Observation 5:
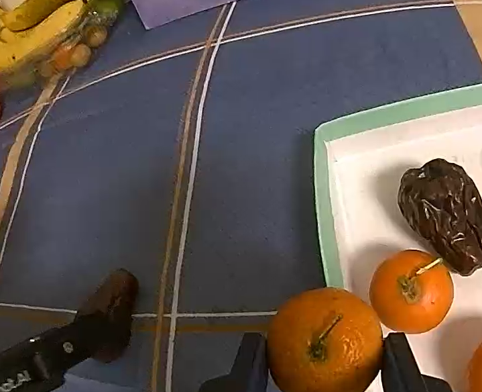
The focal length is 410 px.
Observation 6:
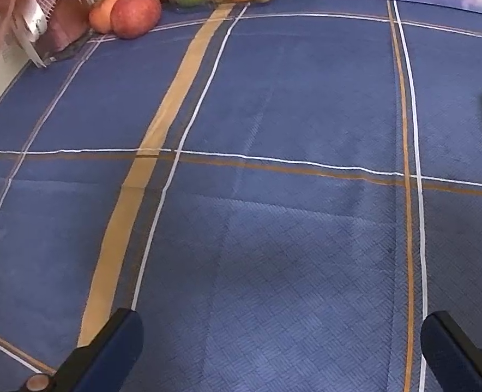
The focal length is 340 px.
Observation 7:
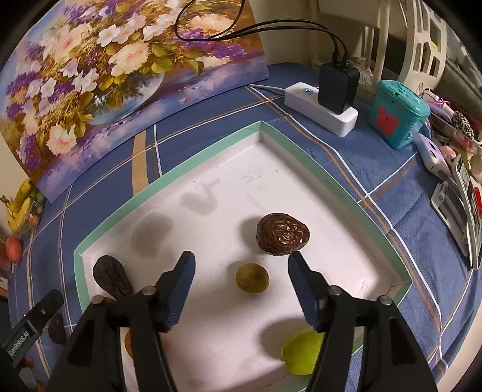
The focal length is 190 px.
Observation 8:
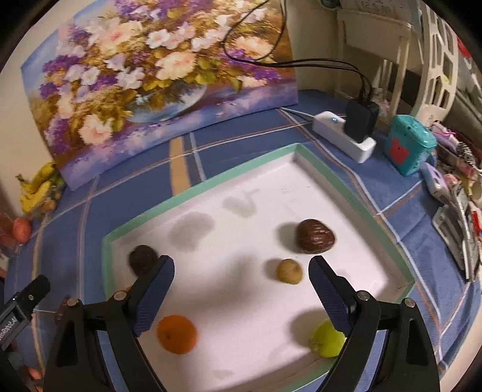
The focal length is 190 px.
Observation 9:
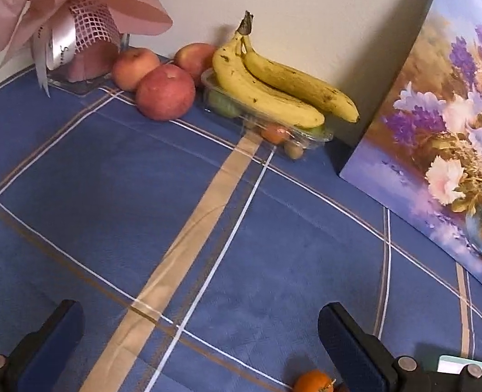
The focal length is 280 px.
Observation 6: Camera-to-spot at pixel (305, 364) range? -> 184 millimetres
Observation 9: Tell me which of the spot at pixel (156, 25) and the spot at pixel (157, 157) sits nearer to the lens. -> the spot at pixel (156, 25)
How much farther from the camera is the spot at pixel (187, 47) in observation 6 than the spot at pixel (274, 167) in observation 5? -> 139 millimetres
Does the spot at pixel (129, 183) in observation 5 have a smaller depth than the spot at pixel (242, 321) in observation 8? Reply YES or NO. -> NO
